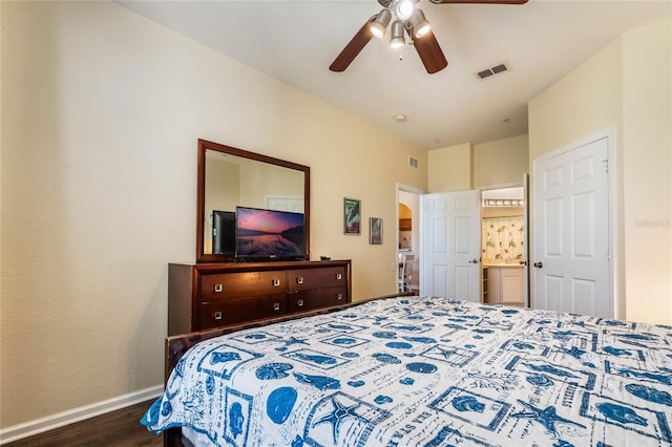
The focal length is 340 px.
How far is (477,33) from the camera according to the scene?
8.58ft

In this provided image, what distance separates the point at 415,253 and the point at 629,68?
6161 millimetres

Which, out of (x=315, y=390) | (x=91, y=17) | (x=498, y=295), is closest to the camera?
(x=315, y=390)

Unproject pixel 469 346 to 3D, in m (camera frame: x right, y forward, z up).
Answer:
(0.52, 1.29, -0.48)

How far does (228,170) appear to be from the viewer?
9.68ft

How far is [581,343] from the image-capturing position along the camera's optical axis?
138 cm

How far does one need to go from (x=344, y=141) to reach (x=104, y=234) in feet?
9.16

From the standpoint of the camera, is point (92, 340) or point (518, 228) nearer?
point (92, 340)

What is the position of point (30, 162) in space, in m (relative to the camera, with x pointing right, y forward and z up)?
(-1.82, 2.01, 0.37)

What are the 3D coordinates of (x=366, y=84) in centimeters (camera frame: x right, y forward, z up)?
(32, 347, 144)

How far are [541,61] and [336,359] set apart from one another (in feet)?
10.7

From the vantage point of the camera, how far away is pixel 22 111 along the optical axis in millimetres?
1981

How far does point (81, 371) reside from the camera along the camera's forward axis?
216cm

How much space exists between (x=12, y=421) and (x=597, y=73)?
4862 mm

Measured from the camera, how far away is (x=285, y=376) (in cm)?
100

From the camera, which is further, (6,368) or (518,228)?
(518,228)

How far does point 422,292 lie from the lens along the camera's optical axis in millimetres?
5488

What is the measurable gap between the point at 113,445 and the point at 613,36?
14.6ft

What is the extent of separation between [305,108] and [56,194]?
7.85ft

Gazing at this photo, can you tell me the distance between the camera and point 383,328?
1.59 metres

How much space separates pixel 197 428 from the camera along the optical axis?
118cm

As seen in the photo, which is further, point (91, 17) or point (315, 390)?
point (91, 17)

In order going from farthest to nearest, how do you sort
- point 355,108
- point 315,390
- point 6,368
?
point 355,108 → point 6,368 → point 315,390
